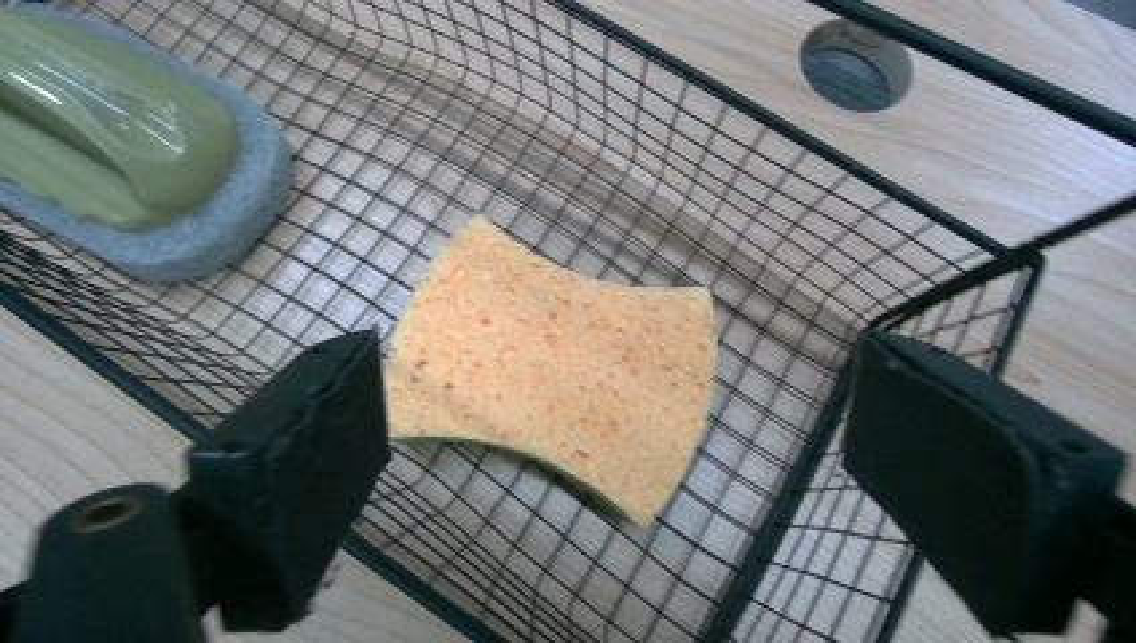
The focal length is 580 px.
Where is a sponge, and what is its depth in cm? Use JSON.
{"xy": [563, 368], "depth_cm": 18.0}
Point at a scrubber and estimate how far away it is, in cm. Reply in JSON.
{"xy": [121, 132], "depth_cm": 18.8}
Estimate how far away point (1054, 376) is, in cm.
21.4
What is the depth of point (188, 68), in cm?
22.1
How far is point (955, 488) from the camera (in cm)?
7.1
